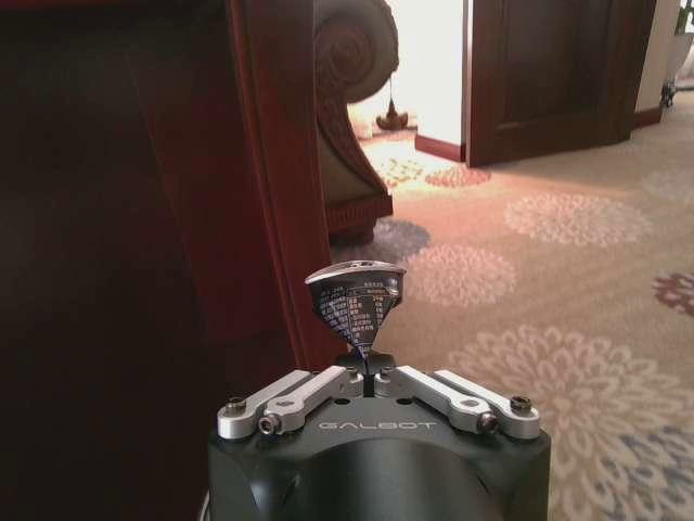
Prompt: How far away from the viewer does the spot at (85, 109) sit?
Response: From the lens, the spot at (85, 109) is about 0.64m away.

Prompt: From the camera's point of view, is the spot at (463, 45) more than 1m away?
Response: Yep.

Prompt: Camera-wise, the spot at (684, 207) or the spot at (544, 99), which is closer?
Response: Between the spot at (544, 99) and the spot at (684, 207), the nearer to the camera turns out to be the spot at (684, 207).

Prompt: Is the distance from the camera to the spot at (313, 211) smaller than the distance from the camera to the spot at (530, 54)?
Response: Yep.

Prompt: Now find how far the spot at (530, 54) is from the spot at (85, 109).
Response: From the spot at (85, 109) to the spot at (530, 54) it is 1.76m.

